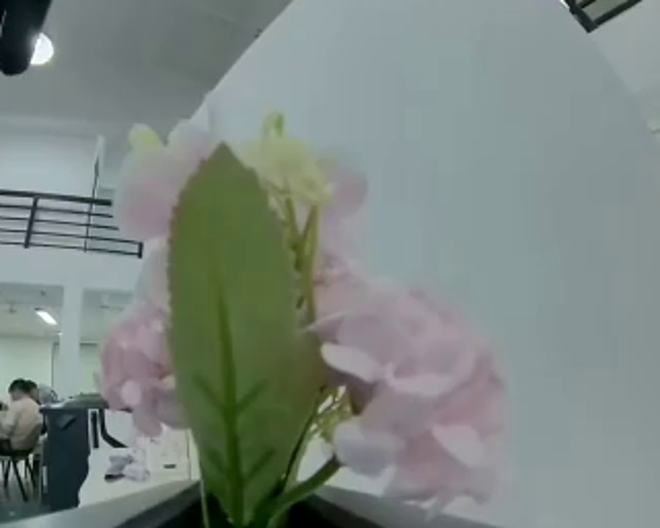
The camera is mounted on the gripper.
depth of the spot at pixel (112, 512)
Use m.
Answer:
That's 0.050 metres.
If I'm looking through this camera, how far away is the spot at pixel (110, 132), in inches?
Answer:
About 153.8 inches.
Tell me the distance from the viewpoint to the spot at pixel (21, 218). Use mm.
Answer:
I'd say 2713 millimetres.
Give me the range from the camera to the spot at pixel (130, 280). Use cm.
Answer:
It's 340.0 centimetres away.
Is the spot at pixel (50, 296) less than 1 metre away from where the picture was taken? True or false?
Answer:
false
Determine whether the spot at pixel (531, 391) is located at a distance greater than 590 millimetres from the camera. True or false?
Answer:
false
